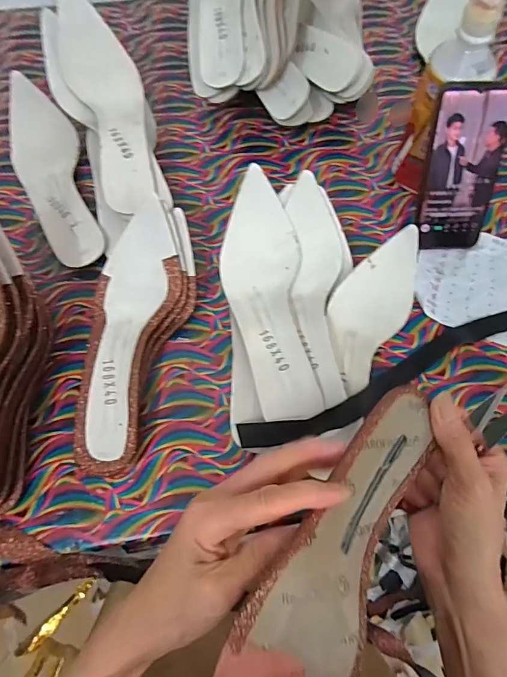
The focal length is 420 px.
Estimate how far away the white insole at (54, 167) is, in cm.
48.1
